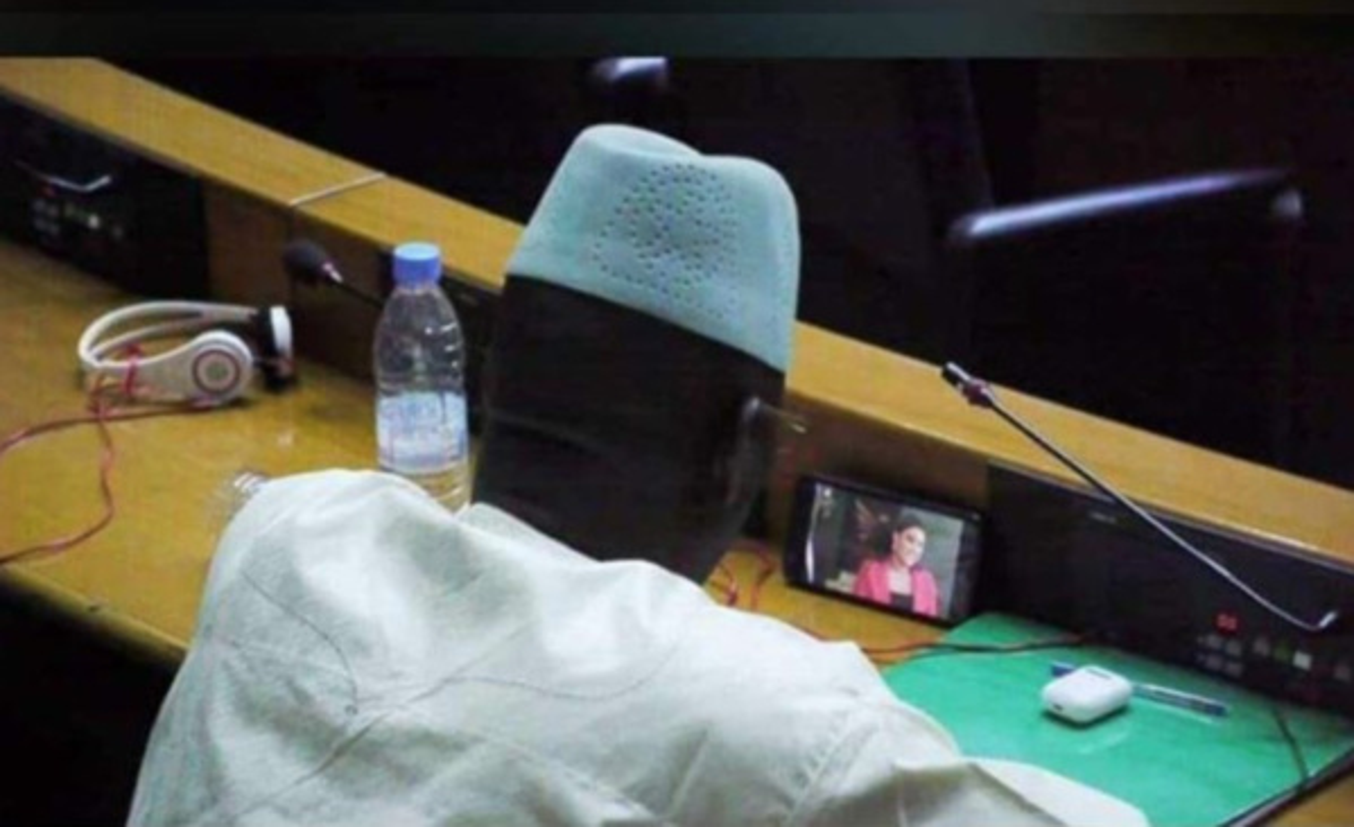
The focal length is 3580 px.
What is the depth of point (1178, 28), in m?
2.35
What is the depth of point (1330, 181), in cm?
340.7
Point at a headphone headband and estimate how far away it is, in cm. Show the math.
Position in the image: (197, 355)
Edge pixels: (77, 346), (290, 349)
Span in the image = sqrt((290 - 77)**2 + (349 - 346)**2) = 213 px
Physical span ~ 17.9 cm
Distance from the camera = focal length * physical span / span in the image = 3580 * 17.9 / 213 = 300.9 cm
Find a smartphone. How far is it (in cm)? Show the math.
Position in the image: (884, 550)
Edge pixels: (792, 523), (977, 577)
Span in the image = sqrt((977 - 792)**2 + (577 - 523)**2) = 193 px
Physical span ~ 14.4 cm
Distance from the camera = focal length * physical span / span in the image = 3580 * 14.4 / 193 = 267.1 cm
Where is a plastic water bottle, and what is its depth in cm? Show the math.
Position in the image: (421, 380)
Edge pixels: (410, 245), (437, 500)
Span in the image = sqrt((437 - 410)**2 + (500 - 245)**2) = 256 px
Physical span ~ 20.7 cm
Distance from the camera = focal length * physical span / span in the image = 3580 * 20.7 / 256 = 289.5 cm
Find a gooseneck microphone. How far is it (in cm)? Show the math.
Position in the image: (1131, 507)
Edge pixels: (941, 371), (1321, 633)
Span in the image = sqrt((1321 - 941)**2 + (633 - 371)**2) = 462 px
Physical span ~ 33.6 cm
Distance from the camera = focal length * physical span / span in the image = 3580 * 33.6 / 462 = 260.4 cm
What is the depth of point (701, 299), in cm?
245.8
